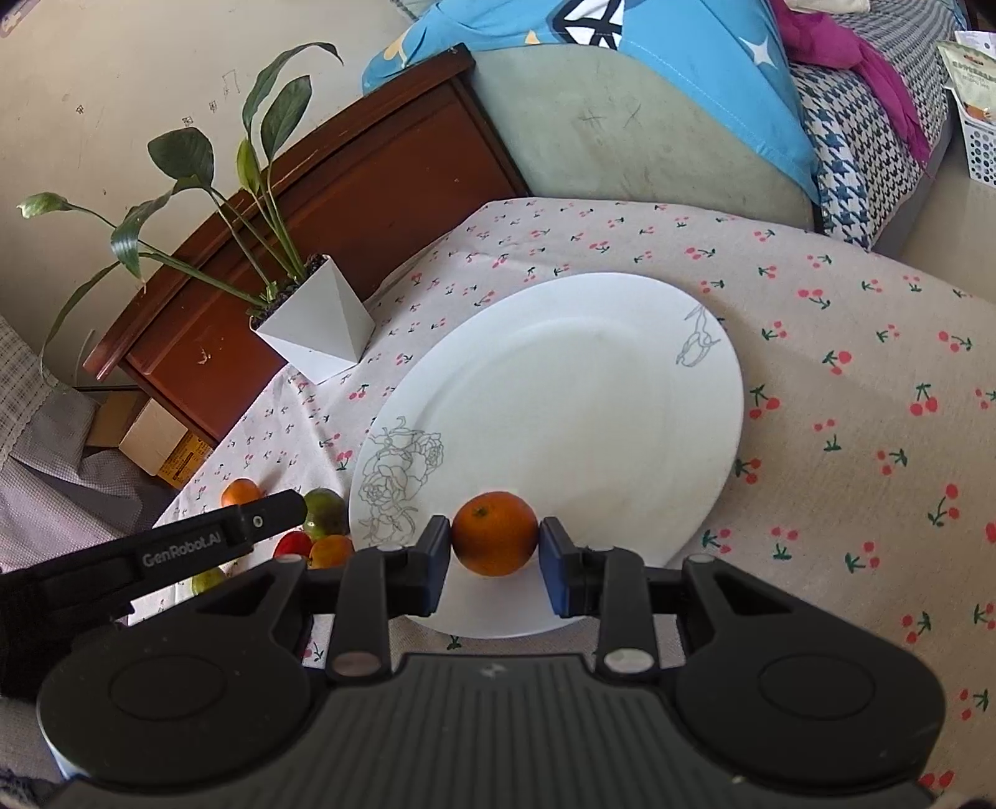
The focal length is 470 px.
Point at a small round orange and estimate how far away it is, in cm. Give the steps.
Position in the image: (495, 533)
Edges: (494, 491), (494, 577)
Span in the image = 577 − 491 = 86 px
Actual span ≈ 2.7 cm
Distance = focal length × actual span / span in the image = 470 × 2.7 / 86 = 14.8 cm
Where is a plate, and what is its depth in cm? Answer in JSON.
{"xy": [561, 436], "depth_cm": 21.2}
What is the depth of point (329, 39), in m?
0.579
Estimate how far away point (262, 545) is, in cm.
28.6
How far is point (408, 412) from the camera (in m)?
0.273
